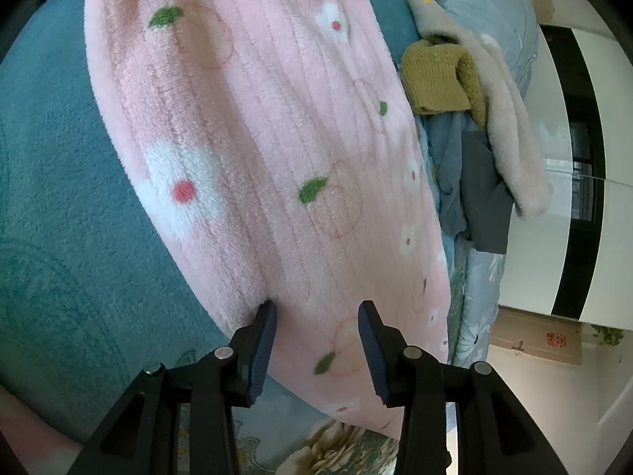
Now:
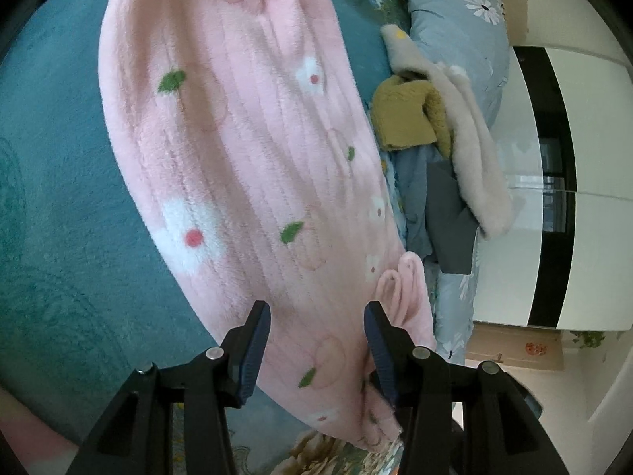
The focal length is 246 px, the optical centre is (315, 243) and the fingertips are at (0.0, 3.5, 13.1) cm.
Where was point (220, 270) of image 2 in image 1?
[217, 233]
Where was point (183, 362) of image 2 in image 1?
[186, 352]
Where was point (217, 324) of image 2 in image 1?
[215, 300]
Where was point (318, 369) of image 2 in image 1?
[338, 354]
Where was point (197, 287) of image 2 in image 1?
[189, 254]
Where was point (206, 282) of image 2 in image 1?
[200, 248]
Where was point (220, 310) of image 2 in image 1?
[218, 283]
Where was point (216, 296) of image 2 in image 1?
[213, 266]
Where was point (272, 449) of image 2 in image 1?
[285, 439]
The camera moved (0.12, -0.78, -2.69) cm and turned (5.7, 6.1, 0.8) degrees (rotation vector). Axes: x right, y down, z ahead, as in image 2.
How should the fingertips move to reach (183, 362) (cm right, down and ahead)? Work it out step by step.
Match in image 1: (186, 352)
Lens distortion: too large to triangulate
Estimated depth ~ 11.4 cm
Right of the camera ~ -7.6 cm
Down from the camera ~ 6.8 cm
Offset = (right, down, depth) - fingertips = (-7.6, 6.8, 11.4) - (0.0, 3.5, 13.1) = (-7.6, 3.3, -1.7) cm
Between the fingers? no
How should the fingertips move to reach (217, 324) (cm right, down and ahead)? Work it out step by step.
Match in image 1: (215, 300)
Lens distortion: too large to triangulate
Estimated depth ~ 11.8 cm
Right of the camera ~ -5.2 cm
Down from the camera ~ 4.2 cm
Offset = (right, down, depth) - fingertips = (-5.2, 4.2, 11.8) - (0.0, 3.5, 13.1) = (-5.2, 0.7, -1.3) cm
Between the fingers? no
